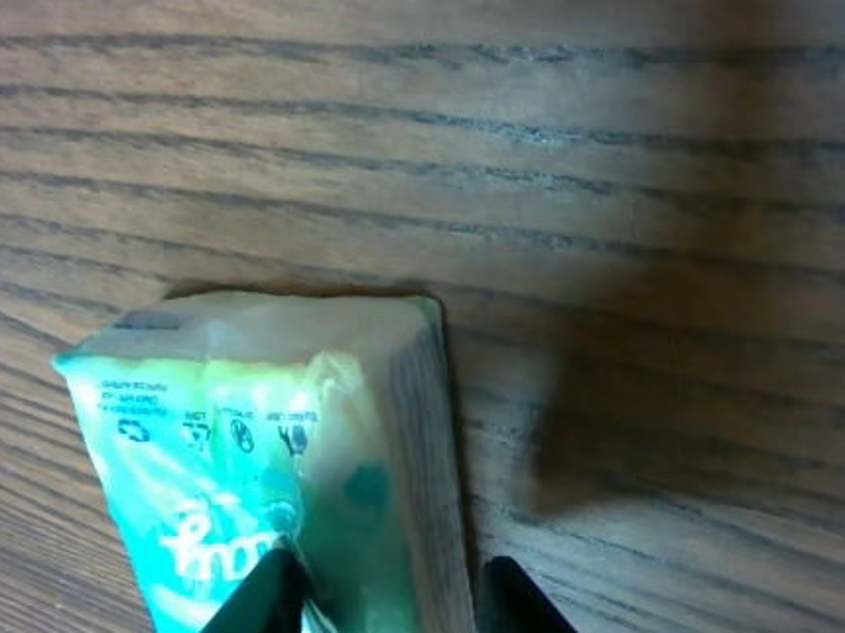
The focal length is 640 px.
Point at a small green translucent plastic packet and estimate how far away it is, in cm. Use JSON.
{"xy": [264, 401], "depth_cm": 8.0}
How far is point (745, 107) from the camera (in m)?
0.072
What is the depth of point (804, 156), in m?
0.072
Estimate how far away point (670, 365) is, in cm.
8.6
